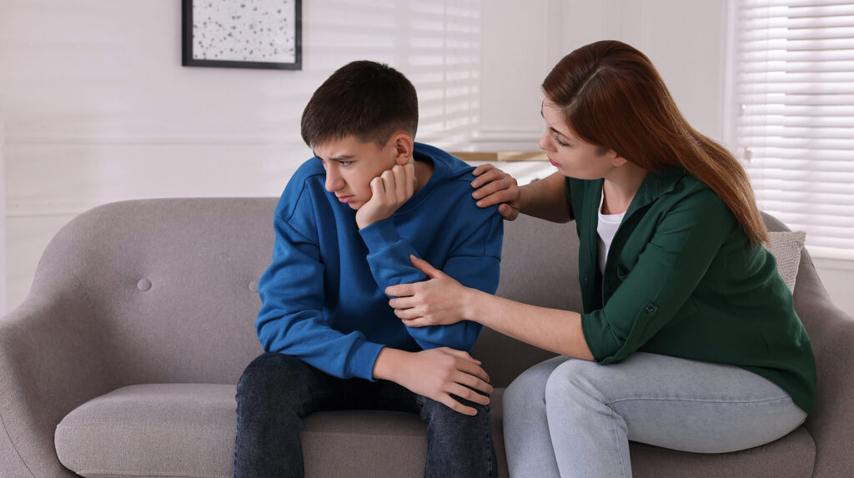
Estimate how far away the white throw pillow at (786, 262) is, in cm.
178.4
